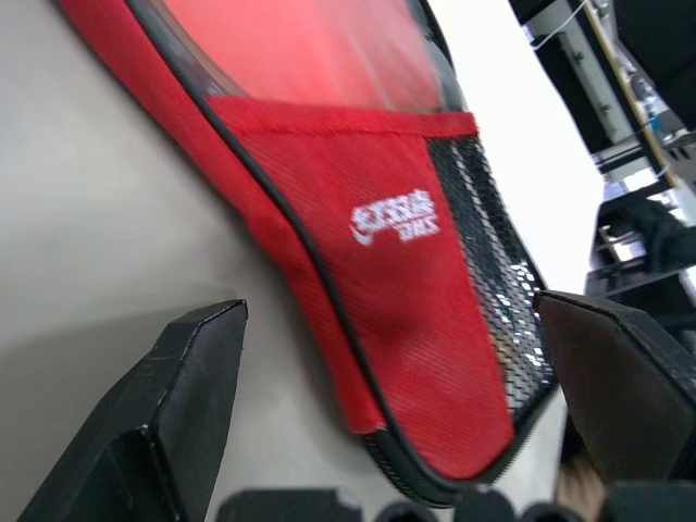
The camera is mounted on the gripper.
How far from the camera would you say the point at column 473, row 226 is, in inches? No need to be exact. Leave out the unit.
7
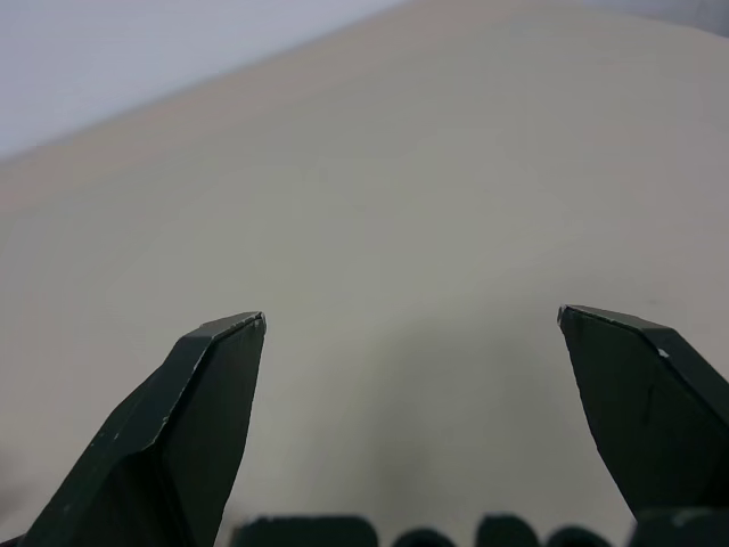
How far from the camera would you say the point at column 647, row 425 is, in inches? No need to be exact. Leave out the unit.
3
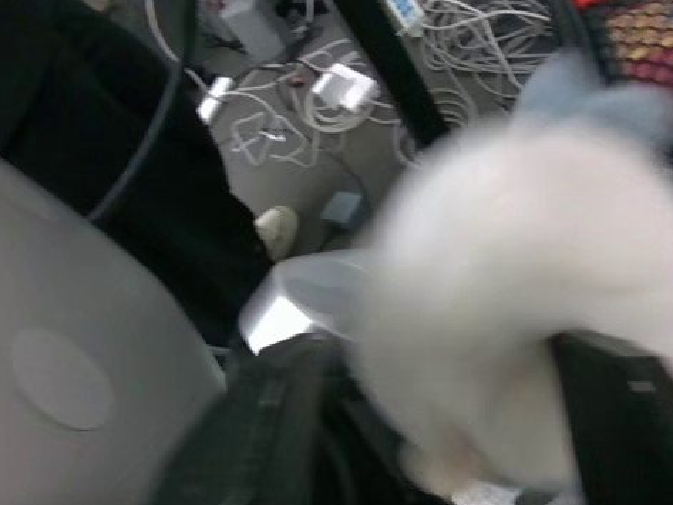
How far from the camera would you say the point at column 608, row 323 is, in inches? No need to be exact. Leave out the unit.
4
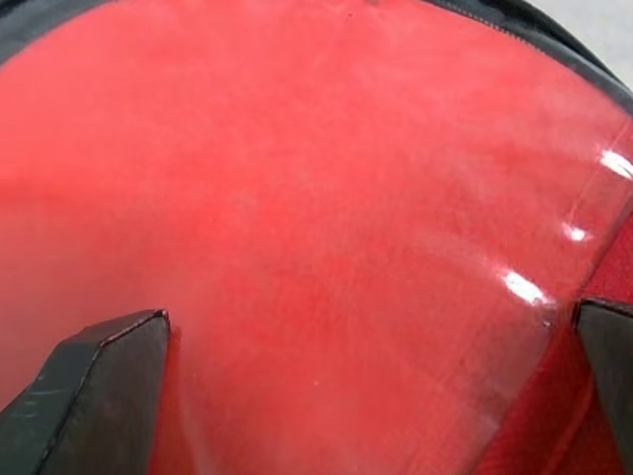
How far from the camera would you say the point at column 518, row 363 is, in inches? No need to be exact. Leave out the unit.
4
